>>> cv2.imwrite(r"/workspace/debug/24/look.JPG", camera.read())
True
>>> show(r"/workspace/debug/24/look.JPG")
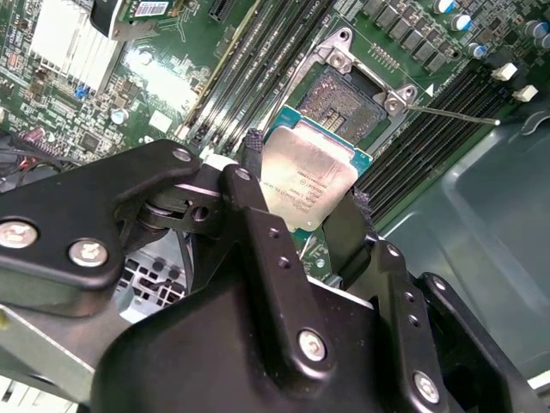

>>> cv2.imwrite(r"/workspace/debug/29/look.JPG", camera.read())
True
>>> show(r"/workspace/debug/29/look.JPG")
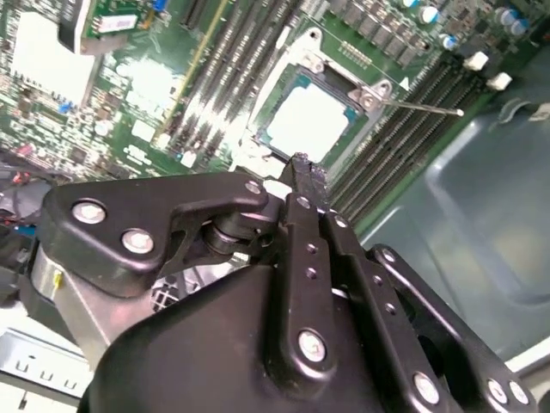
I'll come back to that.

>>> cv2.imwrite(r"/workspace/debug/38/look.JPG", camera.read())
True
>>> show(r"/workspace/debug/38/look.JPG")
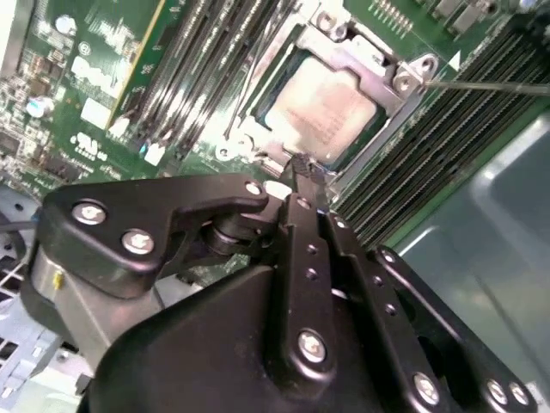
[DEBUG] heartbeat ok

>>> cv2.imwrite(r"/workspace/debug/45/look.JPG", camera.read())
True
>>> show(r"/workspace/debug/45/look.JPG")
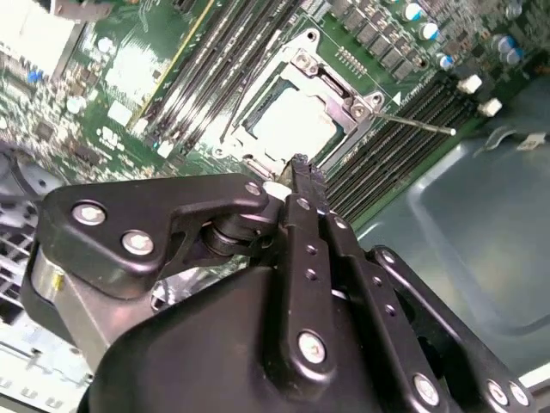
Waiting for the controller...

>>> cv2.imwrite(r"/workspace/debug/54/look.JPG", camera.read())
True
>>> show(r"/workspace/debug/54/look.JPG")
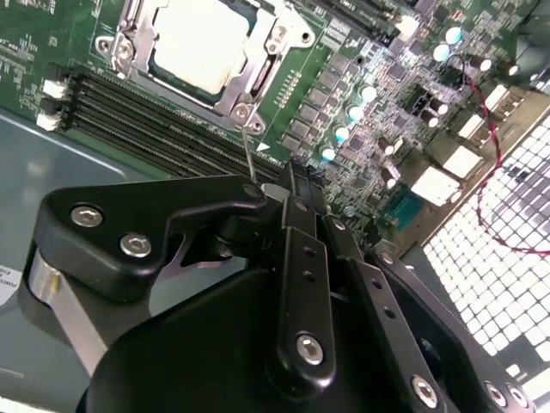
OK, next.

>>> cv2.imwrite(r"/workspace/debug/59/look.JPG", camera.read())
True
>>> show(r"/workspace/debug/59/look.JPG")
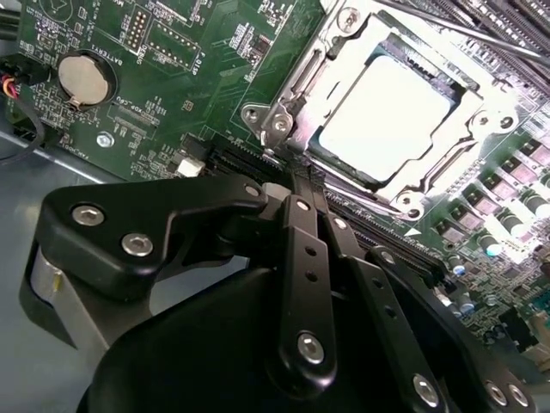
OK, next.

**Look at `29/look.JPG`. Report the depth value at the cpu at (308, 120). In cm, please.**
22.5 centimeters

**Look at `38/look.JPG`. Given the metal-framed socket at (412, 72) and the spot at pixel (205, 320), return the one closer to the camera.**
the spot at pixel (205, 320)

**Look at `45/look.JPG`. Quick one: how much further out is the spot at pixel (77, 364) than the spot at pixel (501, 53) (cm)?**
3.3 centimeters

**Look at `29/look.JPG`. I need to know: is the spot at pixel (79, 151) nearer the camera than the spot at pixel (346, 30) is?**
no

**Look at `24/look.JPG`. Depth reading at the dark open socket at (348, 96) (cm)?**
22.0 centimeters

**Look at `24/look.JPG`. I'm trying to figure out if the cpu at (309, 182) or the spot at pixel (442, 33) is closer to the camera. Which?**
the cpu at (309, 182)

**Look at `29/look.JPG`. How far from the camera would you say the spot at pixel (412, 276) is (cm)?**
11.2 centimeters

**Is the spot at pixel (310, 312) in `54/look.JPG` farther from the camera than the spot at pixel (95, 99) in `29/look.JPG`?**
no

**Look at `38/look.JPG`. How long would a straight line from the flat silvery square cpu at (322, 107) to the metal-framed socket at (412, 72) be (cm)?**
4.4 centimeters

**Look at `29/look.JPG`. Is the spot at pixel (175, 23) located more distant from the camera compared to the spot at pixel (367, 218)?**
no

